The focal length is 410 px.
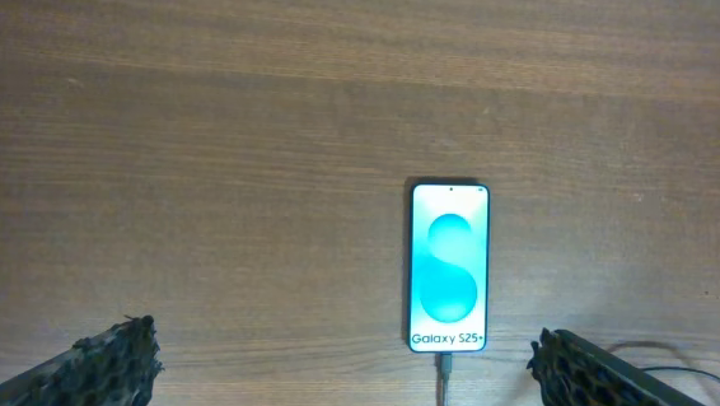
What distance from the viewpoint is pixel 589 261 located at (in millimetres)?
418

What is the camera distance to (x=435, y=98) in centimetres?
39.9

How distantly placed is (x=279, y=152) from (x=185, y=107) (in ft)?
0.30

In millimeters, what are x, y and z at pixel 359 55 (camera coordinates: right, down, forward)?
(-1, -140, 390)

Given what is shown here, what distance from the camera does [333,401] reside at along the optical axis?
38.5 centimetres

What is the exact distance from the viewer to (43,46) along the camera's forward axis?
1.166ft

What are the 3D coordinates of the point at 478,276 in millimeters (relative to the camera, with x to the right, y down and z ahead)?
(112, 70, 392)

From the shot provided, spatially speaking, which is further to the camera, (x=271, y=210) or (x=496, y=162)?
(x=496, y=162)

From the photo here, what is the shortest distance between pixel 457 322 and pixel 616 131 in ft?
0.84

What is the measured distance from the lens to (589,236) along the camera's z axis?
41.9cm

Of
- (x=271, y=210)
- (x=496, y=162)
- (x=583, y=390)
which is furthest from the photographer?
(x=496, y=162)

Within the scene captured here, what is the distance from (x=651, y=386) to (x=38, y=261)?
43.6 centimetres

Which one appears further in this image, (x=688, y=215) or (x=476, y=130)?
(x=688, y=215)

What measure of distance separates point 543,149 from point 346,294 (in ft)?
0.79

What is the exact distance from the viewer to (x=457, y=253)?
39.0cm

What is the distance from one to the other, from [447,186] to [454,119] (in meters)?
0.07

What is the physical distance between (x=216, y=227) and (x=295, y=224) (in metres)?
0.07

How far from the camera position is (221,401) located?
1.222 feet

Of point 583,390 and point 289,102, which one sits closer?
point 583,390

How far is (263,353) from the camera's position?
377 millimetres

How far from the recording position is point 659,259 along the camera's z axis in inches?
16.87

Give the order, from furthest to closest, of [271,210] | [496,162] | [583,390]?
[496,162]
[271,210]
[583,390]

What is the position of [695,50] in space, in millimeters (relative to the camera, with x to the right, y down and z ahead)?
(354, -161, 435)
